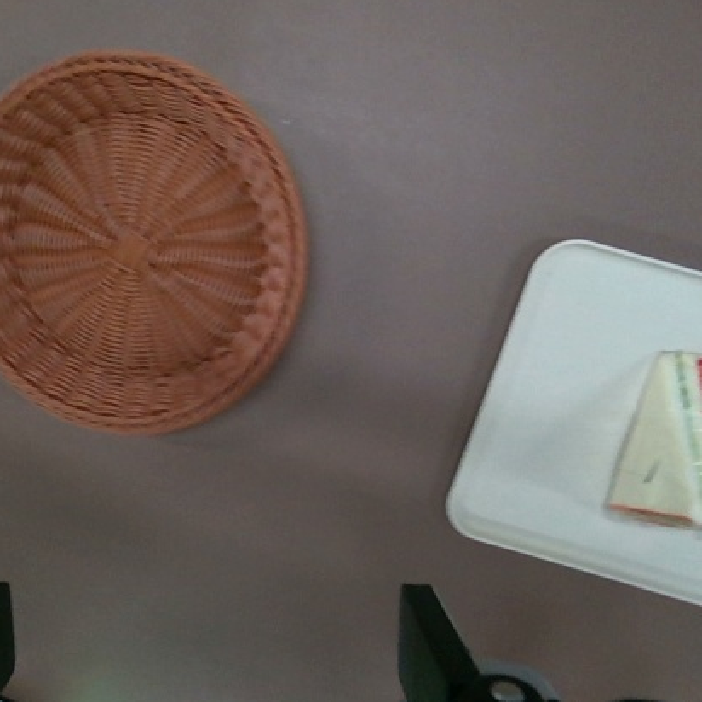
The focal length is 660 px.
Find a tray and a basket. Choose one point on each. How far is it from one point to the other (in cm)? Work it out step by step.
Tray: pixel (602, 305), depth ≈ 52.8 cm
Basket: pixel (128, 249), depth ≈ 55.3 cm
Offset in the image plane ≈ 38.8 cm
Depth offset = 55.3 − 52.8 = 2.5 cm
Distance = √(offset in the image plane² + depth offset²) = √(38.8² + 2.5²) = 38.9 cm
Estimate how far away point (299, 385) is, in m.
0.576
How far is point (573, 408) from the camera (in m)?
0.549
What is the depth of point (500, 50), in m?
0.498
